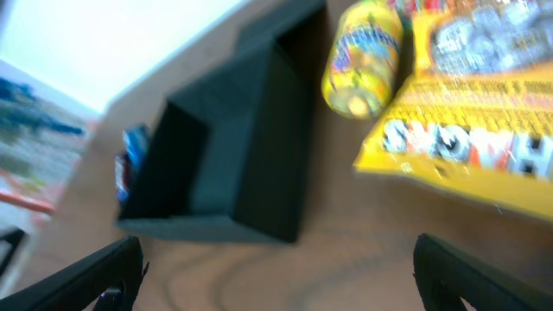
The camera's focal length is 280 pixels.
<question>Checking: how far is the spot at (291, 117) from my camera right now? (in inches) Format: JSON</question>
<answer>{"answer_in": 11.0}</answer>
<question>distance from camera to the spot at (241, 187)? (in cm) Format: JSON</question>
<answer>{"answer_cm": 20.9}</answer>
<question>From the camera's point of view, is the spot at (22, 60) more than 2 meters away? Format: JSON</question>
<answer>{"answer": false}</answer>
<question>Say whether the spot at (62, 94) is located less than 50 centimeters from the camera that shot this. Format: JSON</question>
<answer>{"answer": false}</answer>
